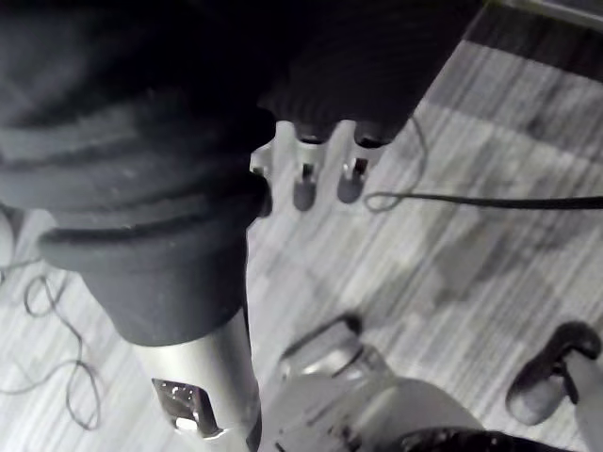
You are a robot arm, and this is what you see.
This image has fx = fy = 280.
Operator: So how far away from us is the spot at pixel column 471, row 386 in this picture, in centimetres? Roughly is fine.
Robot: 50 centimetres
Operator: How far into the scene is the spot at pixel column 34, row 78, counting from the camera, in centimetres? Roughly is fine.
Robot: 3 centimetres
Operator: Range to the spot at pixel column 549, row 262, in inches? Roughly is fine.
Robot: 19 inches
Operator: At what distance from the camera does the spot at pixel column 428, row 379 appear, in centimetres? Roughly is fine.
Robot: 52 centimetres
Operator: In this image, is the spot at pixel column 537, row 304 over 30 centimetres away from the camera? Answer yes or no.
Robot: yes
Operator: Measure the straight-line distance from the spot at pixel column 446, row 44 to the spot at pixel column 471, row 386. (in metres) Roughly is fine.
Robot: 0.60 metres
